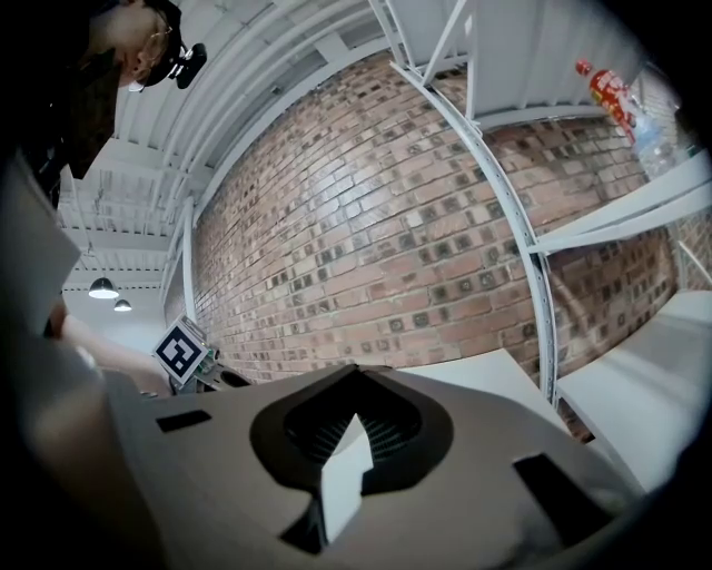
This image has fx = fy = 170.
As for the surface at (482,150) and the surface at (403,173), the farther away is the surface at (403,173).
As far as I can tell, the surface at (214,189) is 122 centimetres from the camera.
The real-world distance between the surface at (448,172) and the surface at (482,150) is approximately 12 centimetres.
The 3D distance between the surface at (347,263) and the surface at (403,173) comes to 37 centimetres.
The distance from the camera to the surface at (506,311) comes out to 38 centimetres.
Of the two, the surface at (245,263) and the surface at (448,172), the one nearest the camera is the surface at (448,172).
In camera coordinates, the surface at (347,263) has a depth of 60 centimetres.
Between the surface at (506,311) and the surface at (214,189), the distance is 224 centimetres.
